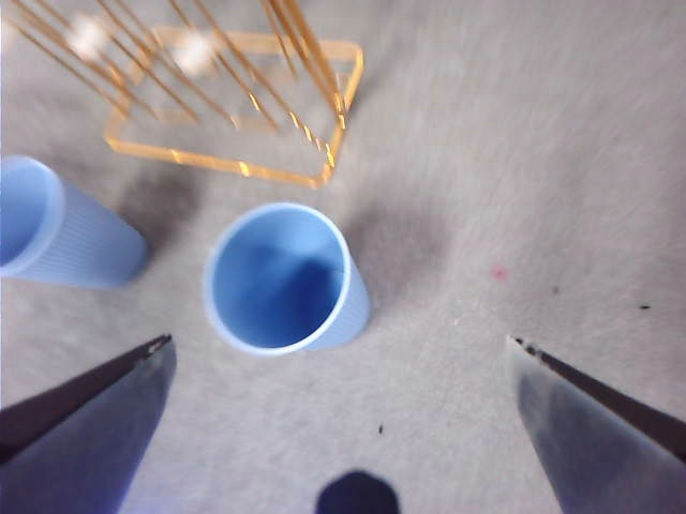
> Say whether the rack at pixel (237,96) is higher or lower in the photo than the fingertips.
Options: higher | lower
higher
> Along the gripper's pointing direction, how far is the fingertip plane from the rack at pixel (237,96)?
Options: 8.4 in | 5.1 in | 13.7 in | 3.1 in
13.7 in
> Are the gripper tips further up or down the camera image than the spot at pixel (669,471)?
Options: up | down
up
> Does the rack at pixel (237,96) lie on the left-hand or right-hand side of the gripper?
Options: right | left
left
